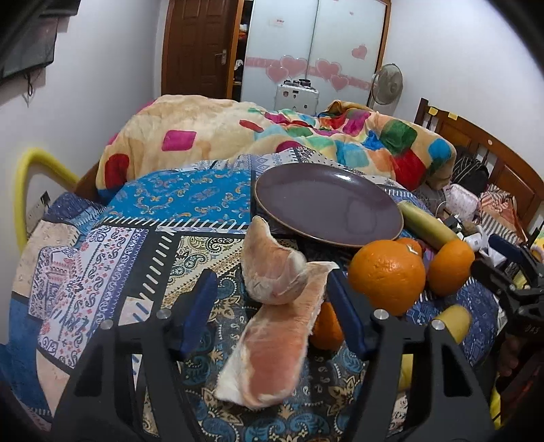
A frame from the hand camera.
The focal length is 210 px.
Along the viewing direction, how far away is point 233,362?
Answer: approx. 8.5 centimetres
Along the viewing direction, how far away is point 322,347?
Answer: approx. 11.6 centimetres
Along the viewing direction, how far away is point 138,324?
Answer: approx. 6.2 centimetres
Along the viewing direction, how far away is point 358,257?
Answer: approx. 14.8 centimetres
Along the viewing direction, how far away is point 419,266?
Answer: approx. 12.3 centimetres
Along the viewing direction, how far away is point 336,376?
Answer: approx. 10.5 centimetres
